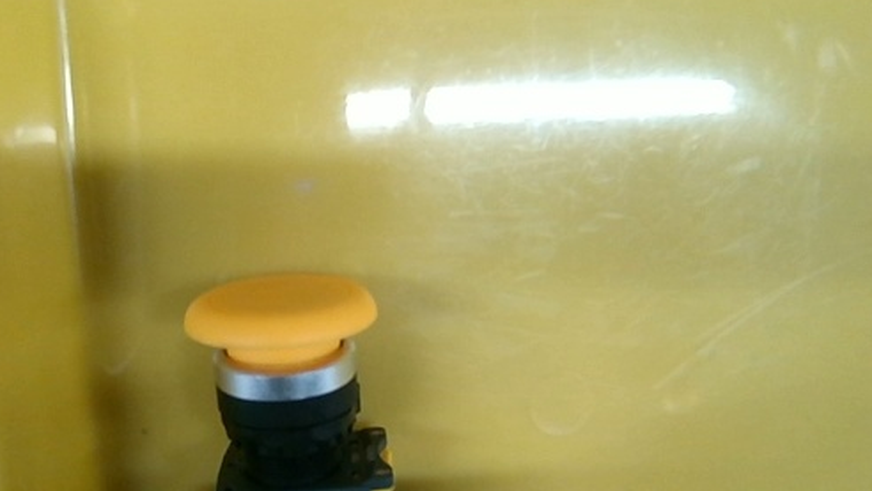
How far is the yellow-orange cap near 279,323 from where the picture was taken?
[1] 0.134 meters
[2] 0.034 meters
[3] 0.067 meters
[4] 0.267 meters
[1] 0.134 meters
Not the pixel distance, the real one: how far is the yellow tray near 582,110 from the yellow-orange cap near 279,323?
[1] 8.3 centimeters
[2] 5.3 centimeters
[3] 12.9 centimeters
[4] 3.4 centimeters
[1] 8.3 centimeters
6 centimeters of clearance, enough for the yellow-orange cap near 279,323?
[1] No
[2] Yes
[2] Yes
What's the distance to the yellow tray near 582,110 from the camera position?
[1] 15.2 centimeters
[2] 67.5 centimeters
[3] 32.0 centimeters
[1] 15.2 centimeters
